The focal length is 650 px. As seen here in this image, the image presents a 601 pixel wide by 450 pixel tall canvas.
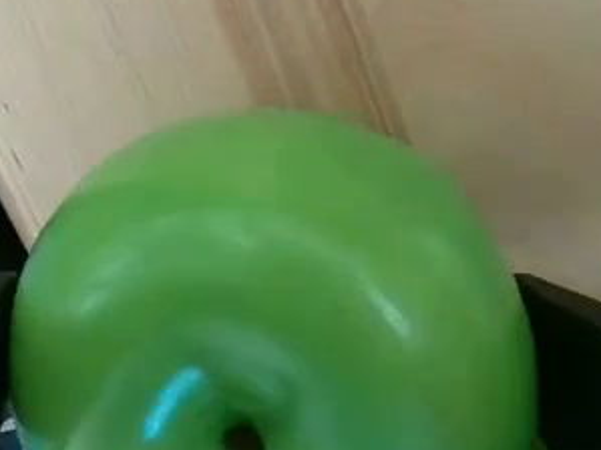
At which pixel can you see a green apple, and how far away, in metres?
(260, 332), 0.075 metres

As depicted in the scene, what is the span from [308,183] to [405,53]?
0.137 ft

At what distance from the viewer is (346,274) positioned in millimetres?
73

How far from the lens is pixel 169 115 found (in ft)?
0.379

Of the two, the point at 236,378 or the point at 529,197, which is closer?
the point at 236,378

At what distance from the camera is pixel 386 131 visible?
0.113 metres

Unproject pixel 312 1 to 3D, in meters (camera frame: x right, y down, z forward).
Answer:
(0.002, -0.037, 0.105)

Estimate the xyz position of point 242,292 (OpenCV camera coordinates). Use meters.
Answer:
(-0.007, 0.007, 0.074)

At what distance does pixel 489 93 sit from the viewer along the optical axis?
0.109m

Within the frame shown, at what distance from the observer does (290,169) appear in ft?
0.254

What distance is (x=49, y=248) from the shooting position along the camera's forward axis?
8.0 cm

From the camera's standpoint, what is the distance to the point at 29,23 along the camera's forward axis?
110 mm

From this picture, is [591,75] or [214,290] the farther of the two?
[591,75]

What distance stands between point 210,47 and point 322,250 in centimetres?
5.2

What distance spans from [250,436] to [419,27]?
67 millimetres

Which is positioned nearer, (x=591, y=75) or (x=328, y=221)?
(x=328, y=221)

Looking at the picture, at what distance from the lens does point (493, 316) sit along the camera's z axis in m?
0.082
